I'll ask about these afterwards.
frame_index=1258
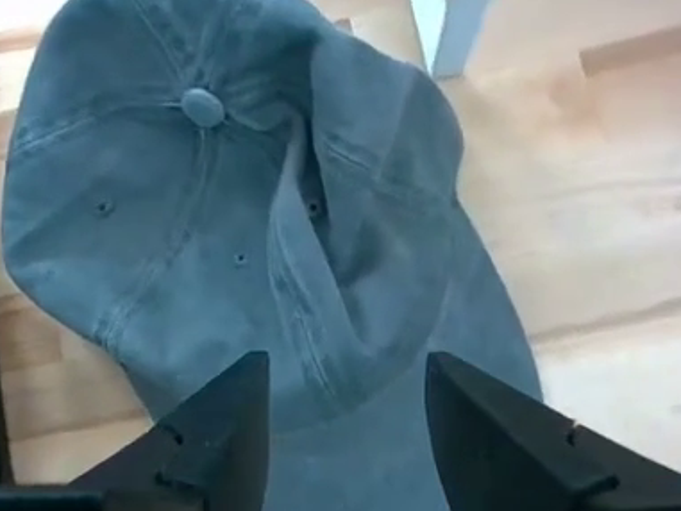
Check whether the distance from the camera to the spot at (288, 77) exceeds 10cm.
Yes
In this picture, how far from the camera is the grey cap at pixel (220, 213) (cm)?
23.4cm
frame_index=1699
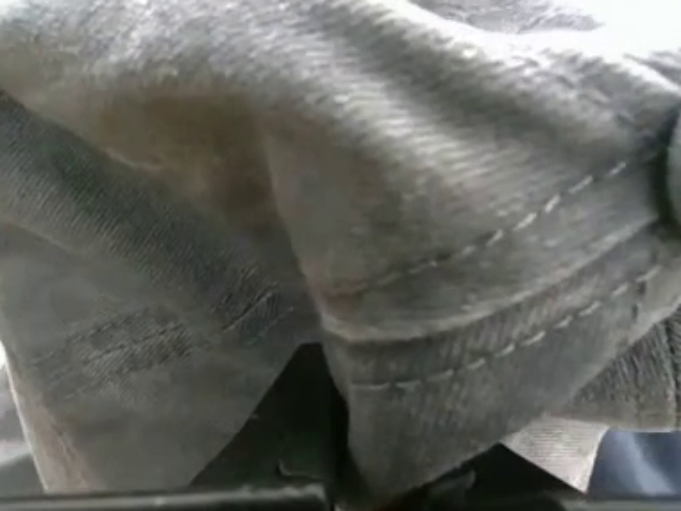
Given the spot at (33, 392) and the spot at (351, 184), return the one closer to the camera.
The spot at (351, 184)
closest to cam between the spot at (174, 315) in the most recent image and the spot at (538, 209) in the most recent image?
The spot at (538, 209) in the most recent image
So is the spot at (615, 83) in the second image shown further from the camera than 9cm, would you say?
No
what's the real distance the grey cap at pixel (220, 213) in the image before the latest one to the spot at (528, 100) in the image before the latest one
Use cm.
16.0cm
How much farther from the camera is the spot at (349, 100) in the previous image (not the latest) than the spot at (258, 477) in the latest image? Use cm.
15.0cm
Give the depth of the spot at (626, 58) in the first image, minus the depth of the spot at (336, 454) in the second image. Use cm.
22.0cm
